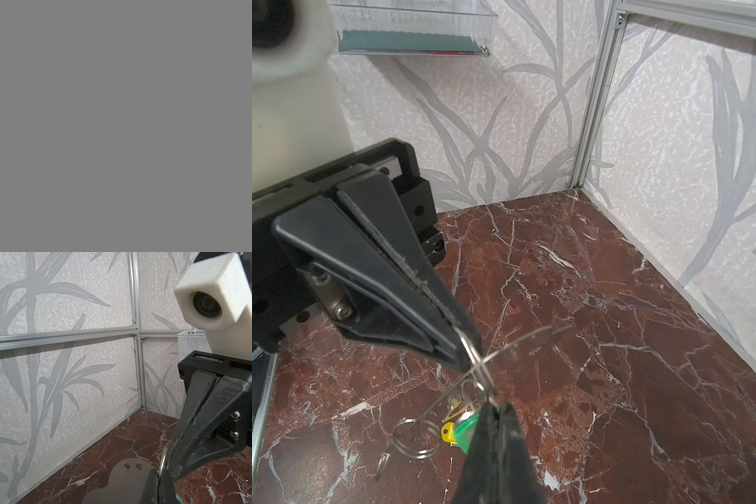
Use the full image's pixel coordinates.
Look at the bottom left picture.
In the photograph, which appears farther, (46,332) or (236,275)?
(46,332)

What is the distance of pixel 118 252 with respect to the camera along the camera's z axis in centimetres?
71.2

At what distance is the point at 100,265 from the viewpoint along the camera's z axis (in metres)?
0.66

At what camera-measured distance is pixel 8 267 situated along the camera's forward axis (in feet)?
1.57

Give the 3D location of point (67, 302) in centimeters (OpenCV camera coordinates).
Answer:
(-17.9, -22.9, 59.1)

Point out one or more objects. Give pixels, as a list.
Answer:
- flat pale-grey bean-shaped keyring plate [119,481]
- thin wire split ring [163,460]

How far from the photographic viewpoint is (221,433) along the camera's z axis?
0.13m

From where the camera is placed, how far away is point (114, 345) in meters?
0.76

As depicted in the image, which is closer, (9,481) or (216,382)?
(216,382)

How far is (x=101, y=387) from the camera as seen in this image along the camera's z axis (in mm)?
735

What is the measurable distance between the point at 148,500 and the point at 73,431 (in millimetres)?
638

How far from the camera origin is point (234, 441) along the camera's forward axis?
120 millimetres

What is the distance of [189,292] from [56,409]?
596mm

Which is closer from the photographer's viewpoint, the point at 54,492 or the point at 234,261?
the point at 234,261

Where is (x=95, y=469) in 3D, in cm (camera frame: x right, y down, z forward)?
(-9.2, 27.5, 55.3)

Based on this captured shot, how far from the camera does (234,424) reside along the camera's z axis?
11.2 centimetres

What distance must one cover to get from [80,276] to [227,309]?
0.64 metres

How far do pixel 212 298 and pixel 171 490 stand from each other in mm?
93
